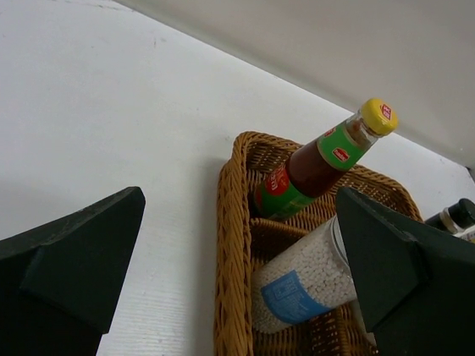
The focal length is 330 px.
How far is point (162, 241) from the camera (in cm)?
32.3
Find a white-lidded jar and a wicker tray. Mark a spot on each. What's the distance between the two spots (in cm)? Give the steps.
White-lidded jar: pixel (306, 282), depth ≈ 24.5 cm
Wicker tray: pixel (248, 241), depth ≈ 29.9 cm
Offset across the image ≈ 4.7 cm
Depth offset = 29.9 - 24.5 = 5.4 cm
Straight-line distance = sqrt(offset across the image^2 + depth offset^2) = sqrt(4.7^2 + 5.4^2) = 7.2 cm
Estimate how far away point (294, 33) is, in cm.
59.4
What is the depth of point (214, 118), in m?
0.47
